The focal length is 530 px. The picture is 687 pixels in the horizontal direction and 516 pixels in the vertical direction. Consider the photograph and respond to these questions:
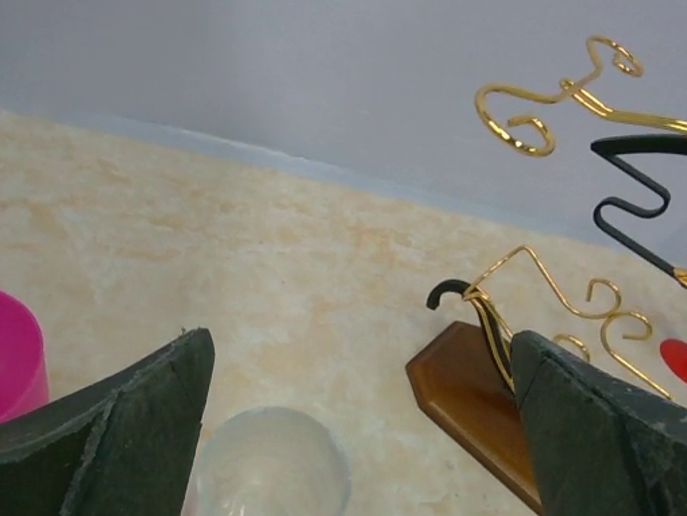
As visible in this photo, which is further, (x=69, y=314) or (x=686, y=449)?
(x=69, y=314)

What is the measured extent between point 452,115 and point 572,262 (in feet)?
0.836

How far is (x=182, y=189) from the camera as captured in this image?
0.579m

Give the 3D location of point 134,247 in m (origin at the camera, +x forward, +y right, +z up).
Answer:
(0.498, -0.195, 0.009)

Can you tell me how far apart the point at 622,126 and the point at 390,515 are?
1.795 ft

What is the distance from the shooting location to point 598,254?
730 millimetres

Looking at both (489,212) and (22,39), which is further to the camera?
(489,212)

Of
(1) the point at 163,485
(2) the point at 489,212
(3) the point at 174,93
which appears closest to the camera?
(1) the point at 163,485

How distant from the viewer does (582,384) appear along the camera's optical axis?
100 millimetres

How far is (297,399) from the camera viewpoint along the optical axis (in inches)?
16.70

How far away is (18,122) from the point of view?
1.930 ft

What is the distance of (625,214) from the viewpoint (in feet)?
2.426

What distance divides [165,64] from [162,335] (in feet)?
1.074

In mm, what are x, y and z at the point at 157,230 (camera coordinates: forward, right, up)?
(523, -183, 27)

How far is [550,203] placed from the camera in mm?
727

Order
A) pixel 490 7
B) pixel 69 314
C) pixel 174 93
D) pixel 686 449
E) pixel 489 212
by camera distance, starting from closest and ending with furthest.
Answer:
pixel 686 449 → pixel 69 314 → pixel 490 7 → pixel 174 93 → pixel 489 212

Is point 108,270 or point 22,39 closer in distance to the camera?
point 108,270

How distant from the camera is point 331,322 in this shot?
1.629ft

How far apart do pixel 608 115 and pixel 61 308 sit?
0.425 meters

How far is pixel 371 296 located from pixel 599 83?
1.235 feet

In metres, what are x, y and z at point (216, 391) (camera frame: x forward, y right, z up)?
(0.410, -0.099, -0.104)

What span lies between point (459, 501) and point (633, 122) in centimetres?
29.5

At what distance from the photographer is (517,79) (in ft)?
2.011
